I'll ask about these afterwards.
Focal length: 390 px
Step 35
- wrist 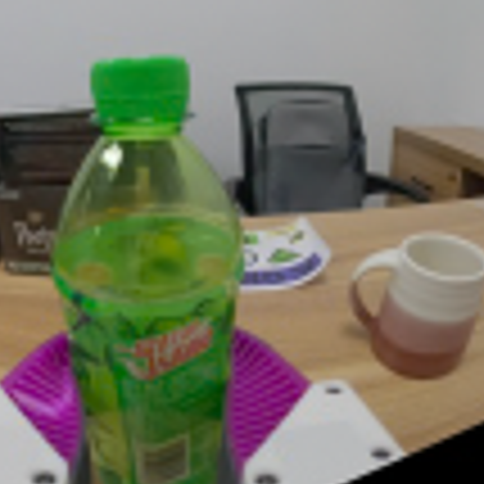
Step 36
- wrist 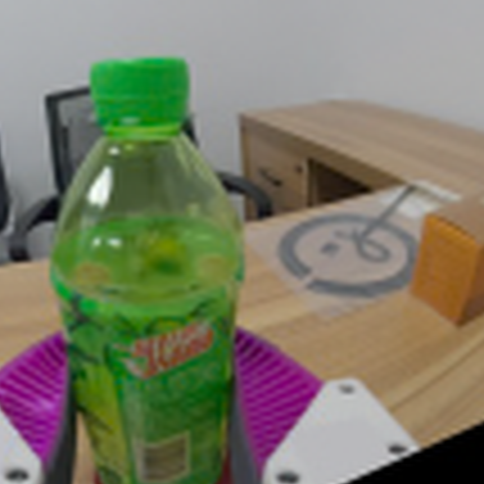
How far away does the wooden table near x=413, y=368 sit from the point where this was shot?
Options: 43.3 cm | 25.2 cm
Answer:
25.2 cm
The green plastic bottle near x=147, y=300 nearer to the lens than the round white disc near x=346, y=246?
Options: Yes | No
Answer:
Yes
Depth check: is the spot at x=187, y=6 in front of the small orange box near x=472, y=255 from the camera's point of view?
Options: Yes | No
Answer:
No
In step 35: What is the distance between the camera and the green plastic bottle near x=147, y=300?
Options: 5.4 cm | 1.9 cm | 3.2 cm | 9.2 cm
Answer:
9.2 cm
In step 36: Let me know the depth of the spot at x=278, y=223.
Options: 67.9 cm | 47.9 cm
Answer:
47.9 cm
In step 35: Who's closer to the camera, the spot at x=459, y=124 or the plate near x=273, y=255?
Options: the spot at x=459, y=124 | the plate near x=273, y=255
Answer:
the plate near x=273, y=255
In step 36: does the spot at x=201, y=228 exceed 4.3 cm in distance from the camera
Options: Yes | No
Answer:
Yes
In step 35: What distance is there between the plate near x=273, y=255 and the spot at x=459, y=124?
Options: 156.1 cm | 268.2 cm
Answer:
156.1 cm
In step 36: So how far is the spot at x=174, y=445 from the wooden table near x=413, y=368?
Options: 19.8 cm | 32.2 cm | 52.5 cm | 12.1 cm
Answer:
19.8 cm
